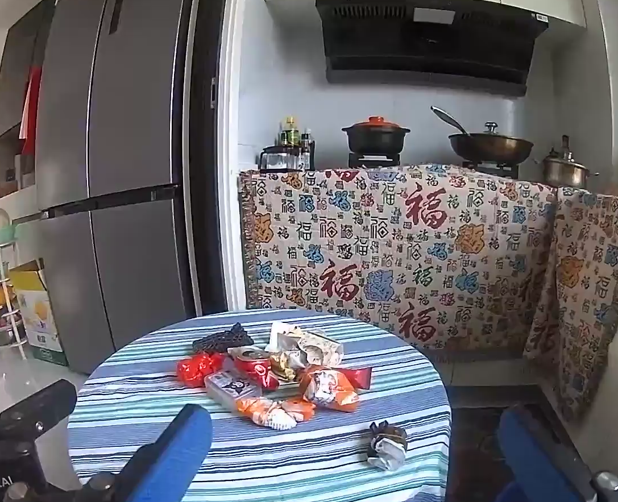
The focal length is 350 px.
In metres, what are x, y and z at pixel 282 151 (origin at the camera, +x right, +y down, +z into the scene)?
(-0.094, -0.333, 1.156)

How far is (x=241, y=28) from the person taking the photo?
0.856m

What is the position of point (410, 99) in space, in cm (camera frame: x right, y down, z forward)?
(40.3, -64.5, 135.0)

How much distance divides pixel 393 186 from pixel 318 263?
320 millimetres

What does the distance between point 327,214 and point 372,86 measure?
0.706m

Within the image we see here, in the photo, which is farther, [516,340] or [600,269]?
[516,340]

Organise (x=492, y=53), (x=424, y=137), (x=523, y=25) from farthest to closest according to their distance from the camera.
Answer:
(x=424, y=137) > (x=492, y=53) > (x=523, y=25)

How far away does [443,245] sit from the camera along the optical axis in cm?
97.7

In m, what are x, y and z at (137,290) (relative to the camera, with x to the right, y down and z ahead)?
(-0.575, 0.116, 1.081)

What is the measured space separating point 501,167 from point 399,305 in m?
0.605

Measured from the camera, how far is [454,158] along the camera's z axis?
137.0 centimetres

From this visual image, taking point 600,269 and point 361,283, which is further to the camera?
point 361,283

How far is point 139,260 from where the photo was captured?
105.1 cm

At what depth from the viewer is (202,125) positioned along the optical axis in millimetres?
900

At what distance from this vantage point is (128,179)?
3.120 ft

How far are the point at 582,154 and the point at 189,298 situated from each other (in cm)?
150.1

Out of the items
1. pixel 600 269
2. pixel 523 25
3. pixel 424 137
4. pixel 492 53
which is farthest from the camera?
pixel 424 137

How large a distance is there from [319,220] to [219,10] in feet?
2.297

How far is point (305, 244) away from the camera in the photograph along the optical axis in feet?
3.492

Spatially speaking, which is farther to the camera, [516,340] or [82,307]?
[82,307]

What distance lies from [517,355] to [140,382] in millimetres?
1102

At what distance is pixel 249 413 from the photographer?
45.5 centimetres

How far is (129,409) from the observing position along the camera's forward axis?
47.3 centimetres
